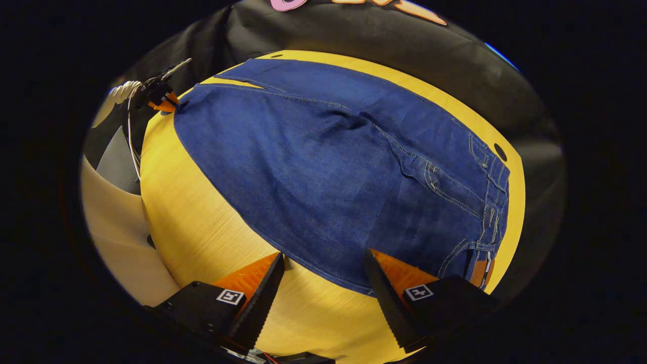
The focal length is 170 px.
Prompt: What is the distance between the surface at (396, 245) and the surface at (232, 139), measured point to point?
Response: About 262 millimetres

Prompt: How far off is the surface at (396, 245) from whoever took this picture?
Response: About 141 millimetres

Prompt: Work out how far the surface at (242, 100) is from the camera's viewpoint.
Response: About 249 millimetres

